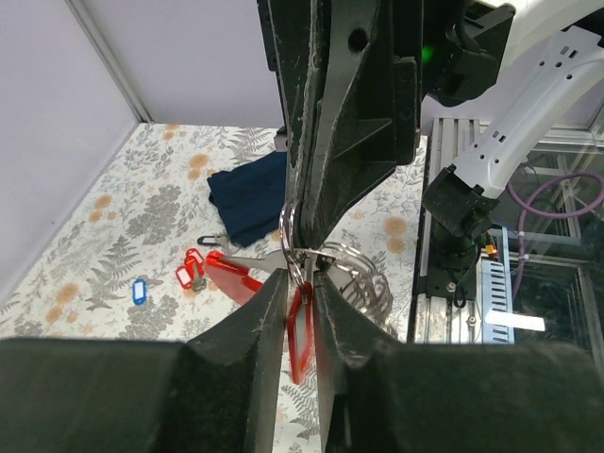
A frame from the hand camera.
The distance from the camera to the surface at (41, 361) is 3.4 cm.
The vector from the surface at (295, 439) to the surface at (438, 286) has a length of 29.2 cm.
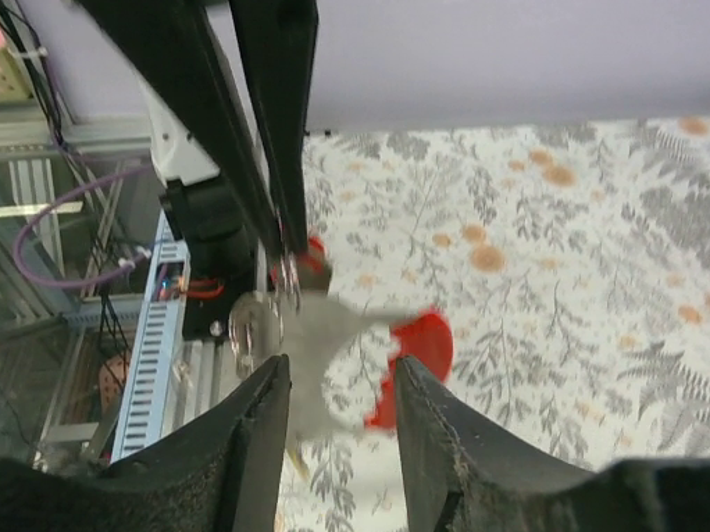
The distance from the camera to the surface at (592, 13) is 73.6 cm.
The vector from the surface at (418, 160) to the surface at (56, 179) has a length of 47.8 cm.
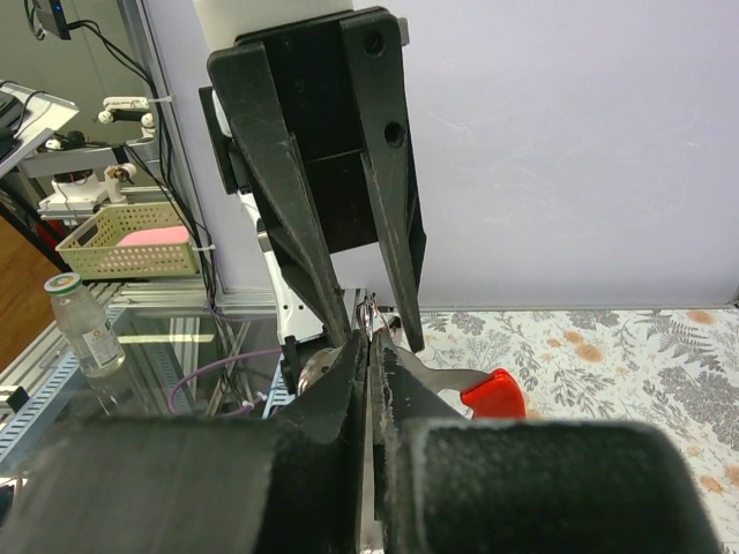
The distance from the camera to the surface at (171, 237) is 97.3 cm.
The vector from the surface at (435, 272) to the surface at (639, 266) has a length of 37.5 cm.
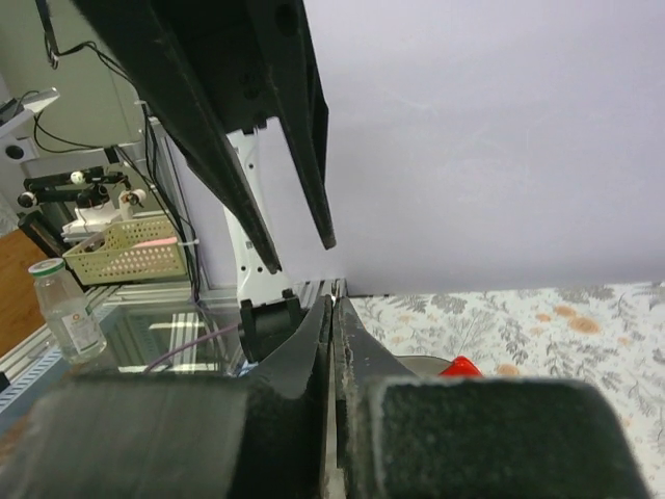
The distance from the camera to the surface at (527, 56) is 61.2 cm.
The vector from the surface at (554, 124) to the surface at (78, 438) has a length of 75.0 cm.
